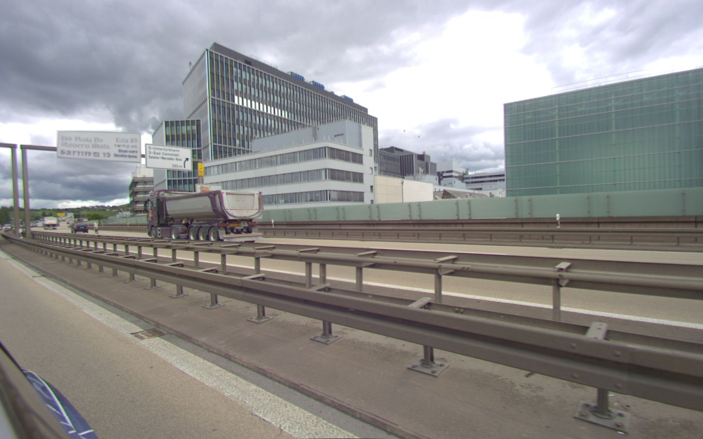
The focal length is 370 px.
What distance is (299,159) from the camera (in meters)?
66.8

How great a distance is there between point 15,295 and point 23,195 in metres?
29.2

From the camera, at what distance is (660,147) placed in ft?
120

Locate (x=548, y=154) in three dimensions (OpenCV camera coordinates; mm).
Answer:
(23351, -7126, 42192)

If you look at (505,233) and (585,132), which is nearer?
(505,233)

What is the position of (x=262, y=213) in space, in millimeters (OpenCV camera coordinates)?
(-4318, -224, 18839)

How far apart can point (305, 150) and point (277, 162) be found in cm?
744

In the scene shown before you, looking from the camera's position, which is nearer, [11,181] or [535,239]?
[535,239]

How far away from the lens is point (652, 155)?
121ft

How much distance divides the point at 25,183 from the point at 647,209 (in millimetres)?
40942

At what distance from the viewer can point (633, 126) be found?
37.8m

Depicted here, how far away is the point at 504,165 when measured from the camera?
1762 inches

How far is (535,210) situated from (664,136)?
31.1 metres

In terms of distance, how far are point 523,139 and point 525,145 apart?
0.81 meters

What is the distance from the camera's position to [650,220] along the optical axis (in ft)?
46.3

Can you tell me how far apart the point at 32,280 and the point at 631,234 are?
19455 millimetres

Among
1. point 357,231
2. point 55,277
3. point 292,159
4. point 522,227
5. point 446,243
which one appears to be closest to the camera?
point 55,277

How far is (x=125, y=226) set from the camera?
208ft

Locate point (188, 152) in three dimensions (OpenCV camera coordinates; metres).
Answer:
(-16.80, -6.85, 38.99)

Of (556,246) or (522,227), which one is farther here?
(522,227)

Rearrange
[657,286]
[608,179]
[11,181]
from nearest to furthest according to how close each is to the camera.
[657,286]
[11,181]
[608,179]

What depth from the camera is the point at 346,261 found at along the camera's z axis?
240 inches

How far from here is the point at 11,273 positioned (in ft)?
38.0
